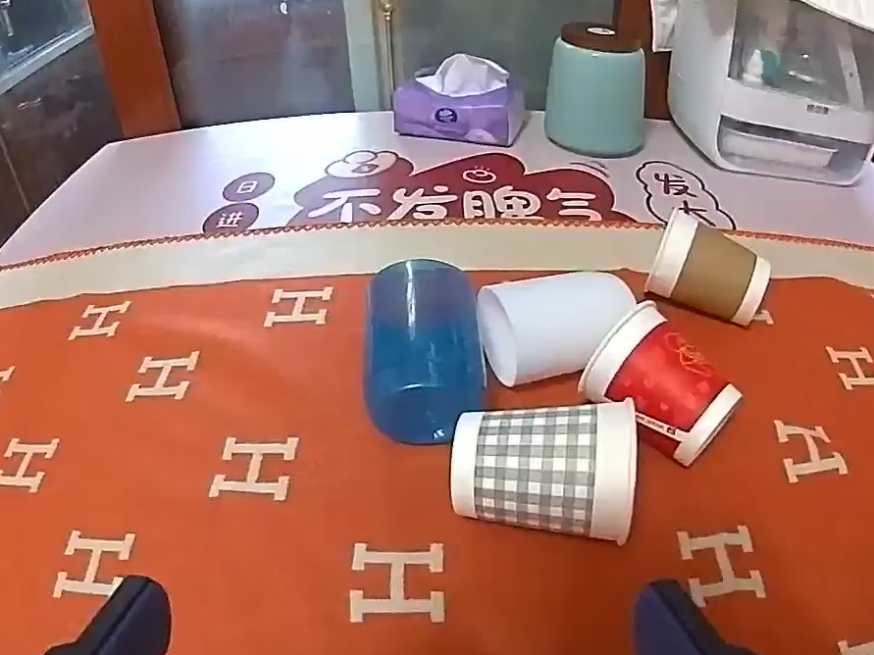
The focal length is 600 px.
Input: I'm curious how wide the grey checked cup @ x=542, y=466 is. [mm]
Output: 60 millimetres
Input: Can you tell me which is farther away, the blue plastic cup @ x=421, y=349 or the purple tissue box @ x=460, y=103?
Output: the purple tissue box
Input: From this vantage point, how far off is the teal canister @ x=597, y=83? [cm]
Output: 55 centimetres
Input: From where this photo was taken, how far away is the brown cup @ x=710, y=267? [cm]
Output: 39 centimetres
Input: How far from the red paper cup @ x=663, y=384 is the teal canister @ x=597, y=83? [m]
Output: 0.42 metres
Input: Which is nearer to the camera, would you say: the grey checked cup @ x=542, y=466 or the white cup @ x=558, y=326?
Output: the grey checked cup
